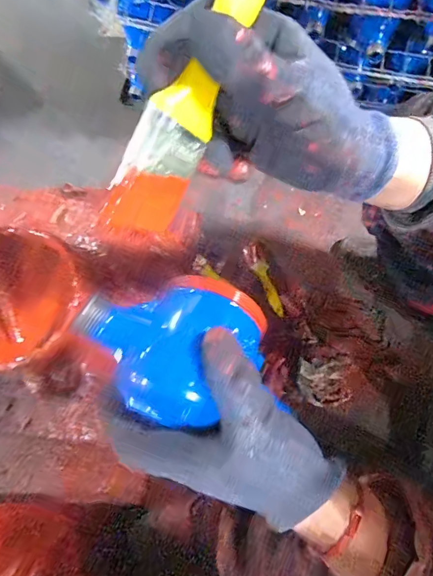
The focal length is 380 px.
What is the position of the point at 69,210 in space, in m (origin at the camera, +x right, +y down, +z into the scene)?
(-0.177, -0.097, 0.526)

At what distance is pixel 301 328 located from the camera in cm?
73.6

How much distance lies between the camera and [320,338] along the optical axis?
28.74 inches

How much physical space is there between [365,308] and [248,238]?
0.906ft

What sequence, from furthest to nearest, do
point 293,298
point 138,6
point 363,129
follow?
point 293,298, point 138,6, point 363,129

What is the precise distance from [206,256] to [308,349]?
0.871 feet

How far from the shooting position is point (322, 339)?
730 millimetres

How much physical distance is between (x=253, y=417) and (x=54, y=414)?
0.339 m

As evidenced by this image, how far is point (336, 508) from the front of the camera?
0.683 feet

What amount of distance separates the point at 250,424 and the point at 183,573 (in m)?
0.692

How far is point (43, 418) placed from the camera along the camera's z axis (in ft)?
1.528

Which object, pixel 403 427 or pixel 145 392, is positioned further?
pixel 403 427

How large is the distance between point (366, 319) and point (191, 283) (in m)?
0.586

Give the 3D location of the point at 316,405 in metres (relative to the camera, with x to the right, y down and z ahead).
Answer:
(0.191, 0.220, 0.683)

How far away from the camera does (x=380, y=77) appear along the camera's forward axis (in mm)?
569

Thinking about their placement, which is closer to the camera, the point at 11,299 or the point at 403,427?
the point at 11,299

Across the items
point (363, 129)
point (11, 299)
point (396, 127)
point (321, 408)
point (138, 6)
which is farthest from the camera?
point (321, 408)

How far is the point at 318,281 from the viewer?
758mm

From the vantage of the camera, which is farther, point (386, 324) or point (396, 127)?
point (386, 324)

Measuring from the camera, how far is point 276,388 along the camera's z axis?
696 mm

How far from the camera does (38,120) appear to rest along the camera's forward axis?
3.317 ft

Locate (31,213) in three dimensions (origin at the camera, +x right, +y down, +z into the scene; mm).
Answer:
(-223, -91, 531)

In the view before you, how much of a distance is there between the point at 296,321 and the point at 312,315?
0.121 ft
